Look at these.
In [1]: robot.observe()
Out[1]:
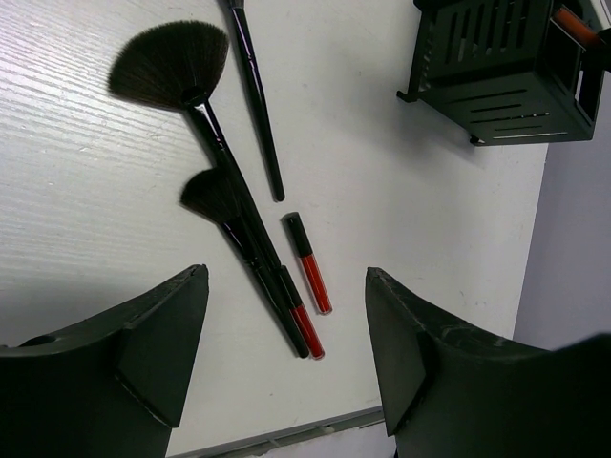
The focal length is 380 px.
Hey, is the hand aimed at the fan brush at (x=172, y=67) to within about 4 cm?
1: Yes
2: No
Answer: 2
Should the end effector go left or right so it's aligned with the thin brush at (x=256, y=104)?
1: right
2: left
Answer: 2
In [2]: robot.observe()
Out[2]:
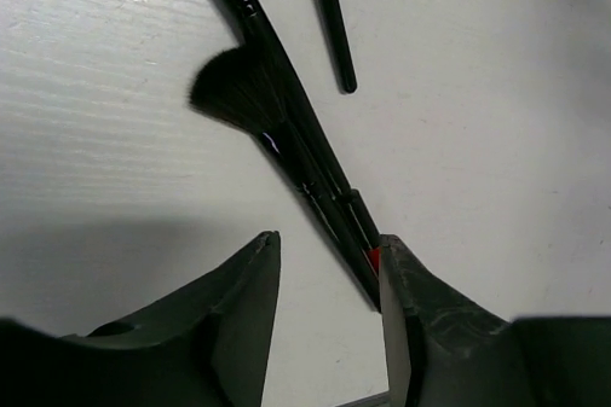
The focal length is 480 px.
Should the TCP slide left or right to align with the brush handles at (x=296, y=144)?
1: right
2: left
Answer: 2
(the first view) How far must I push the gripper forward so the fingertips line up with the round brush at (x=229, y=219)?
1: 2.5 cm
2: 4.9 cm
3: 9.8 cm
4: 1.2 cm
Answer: 3
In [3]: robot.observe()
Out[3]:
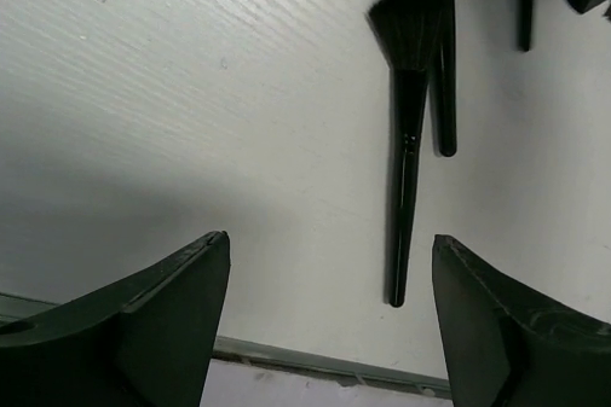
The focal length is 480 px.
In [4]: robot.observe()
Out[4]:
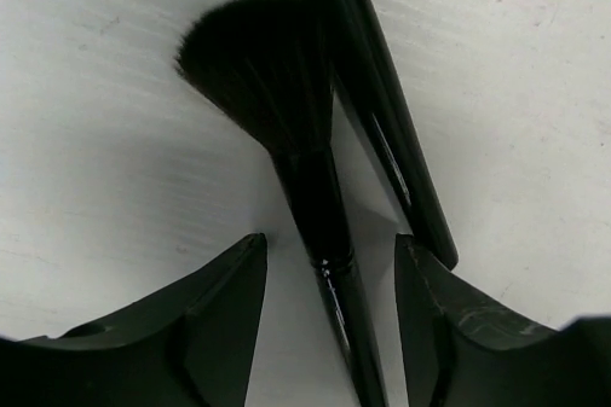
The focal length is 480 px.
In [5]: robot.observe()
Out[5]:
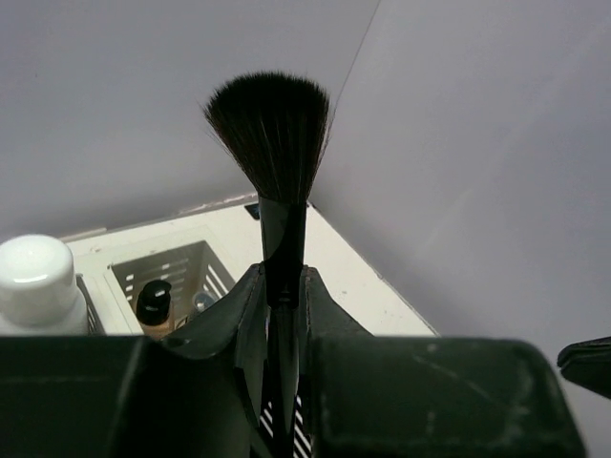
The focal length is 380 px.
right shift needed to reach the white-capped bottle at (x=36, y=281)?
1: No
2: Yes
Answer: 1
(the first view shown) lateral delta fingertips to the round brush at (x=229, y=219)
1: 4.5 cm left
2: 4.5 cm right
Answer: 1
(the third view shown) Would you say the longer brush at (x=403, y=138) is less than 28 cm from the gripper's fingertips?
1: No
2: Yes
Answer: 2
